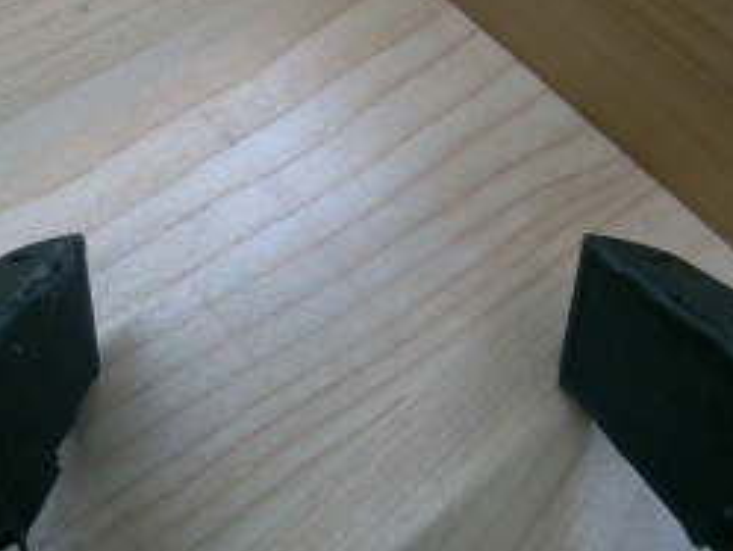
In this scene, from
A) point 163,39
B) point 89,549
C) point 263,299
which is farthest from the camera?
point 163,39

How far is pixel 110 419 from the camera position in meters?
0.093

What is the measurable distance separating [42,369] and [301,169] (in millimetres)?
62

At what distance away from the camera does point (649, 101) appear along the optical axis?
0.386 ft

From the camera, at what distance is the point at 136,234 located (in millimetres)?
107

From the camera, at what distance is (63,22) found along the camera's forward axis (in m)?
0.126

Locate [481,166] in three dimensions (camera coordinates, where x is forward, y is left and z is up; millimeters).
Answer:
(123, -21, 20)

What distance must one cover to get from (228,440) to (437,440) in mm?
32

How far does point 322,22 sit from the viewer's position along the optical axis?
135 millimetres

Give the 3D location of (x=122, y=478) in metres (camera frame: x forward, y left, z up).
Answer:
(0.089, 0.036, -0.030)

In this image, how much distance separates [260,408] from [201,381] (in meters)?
0.010

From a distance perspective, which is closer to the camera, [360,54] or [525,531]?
[525,531]

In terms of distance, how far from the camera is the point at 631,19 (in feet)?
0.366

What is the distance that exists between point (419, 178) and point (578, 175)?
3.0 centimetres

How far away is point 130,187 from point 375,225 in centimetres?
4.4

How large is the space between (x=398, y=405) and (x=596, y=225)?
50 millimetres

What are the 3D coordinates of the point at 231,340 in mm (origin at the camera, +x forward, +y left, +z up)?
(101, 22, -10)

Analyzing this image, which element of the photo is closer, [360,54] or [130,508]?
[130,508]

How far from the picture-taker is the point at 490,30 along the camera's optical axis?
5.40 inches

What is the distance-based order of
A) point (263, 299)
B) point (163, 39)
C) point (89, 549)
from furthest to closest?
point (163, 39) → point (263, 299) → point (89, 549)

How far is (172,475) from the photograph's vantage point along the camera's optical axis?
91 mm

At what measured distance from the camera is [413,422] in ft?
0.326
